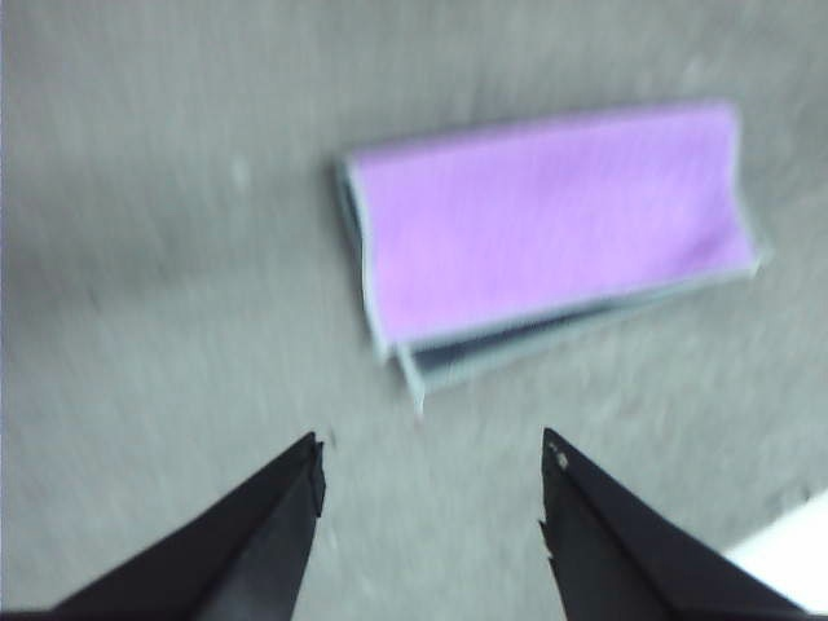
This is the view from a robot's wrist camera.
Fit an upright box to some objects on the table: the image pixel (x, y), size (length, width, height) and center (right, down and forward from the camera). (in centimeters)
- purple folded cloth: [484, 230]; [24.4, 10.3, 2.6]; [8.6, -5.3, 32.8] cm

